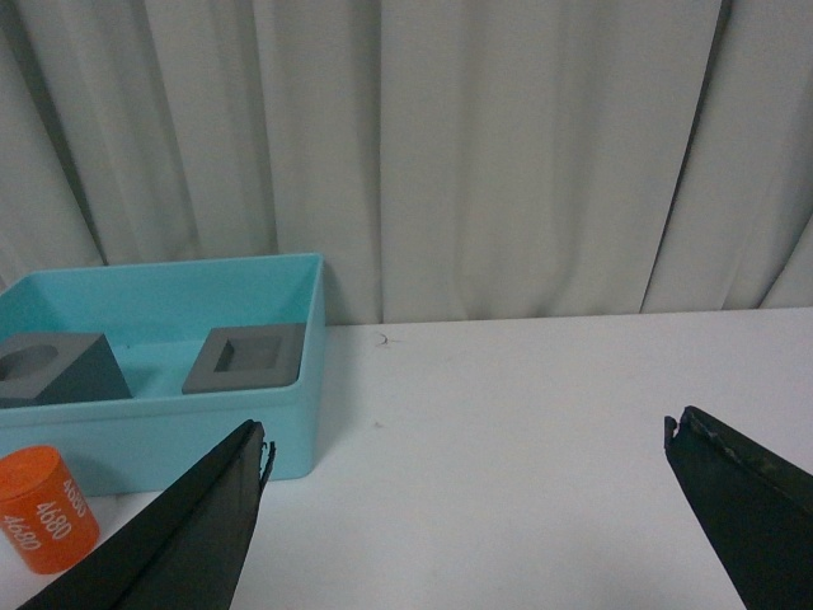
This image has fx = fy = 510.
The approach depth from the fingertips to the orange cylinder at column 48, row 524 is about 14 centimeters.
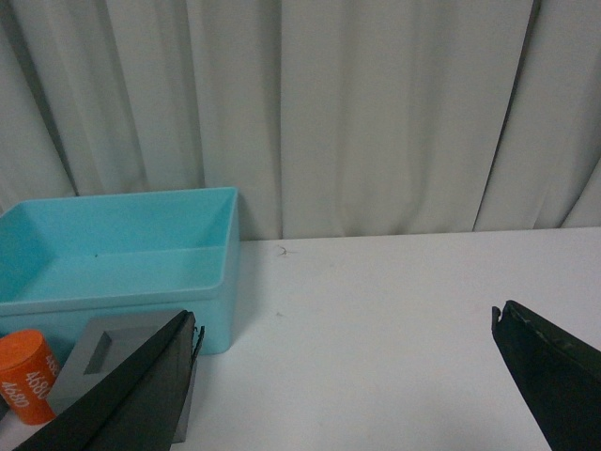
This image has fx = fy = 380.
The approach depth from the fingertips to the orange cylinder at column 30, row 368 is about 14 centimeters.
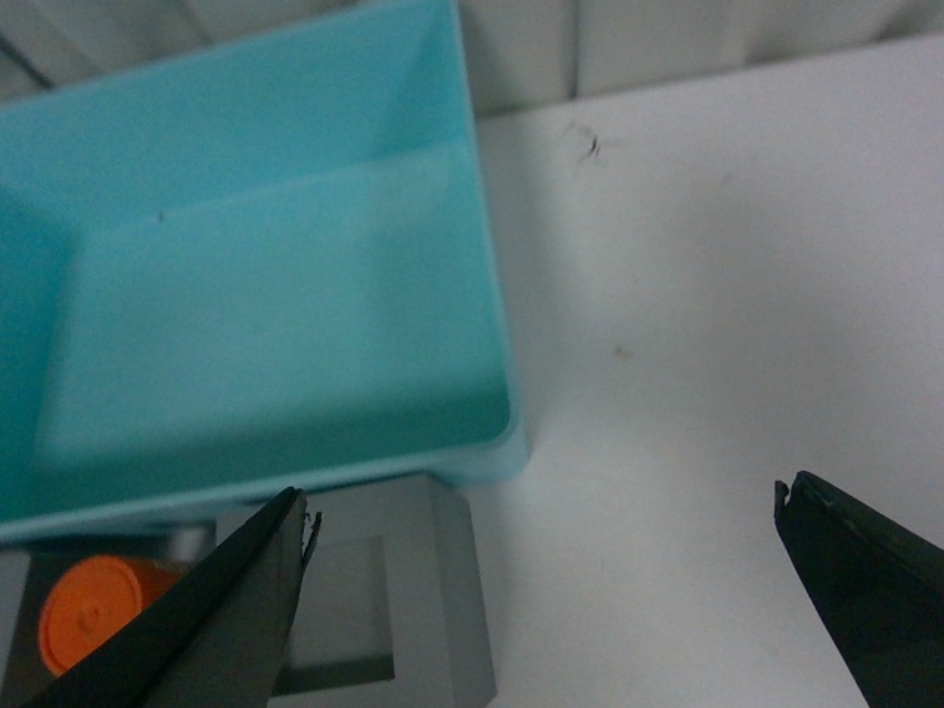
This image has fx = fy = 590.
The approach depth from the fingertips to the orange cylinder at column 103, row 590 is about 8 centimeters.
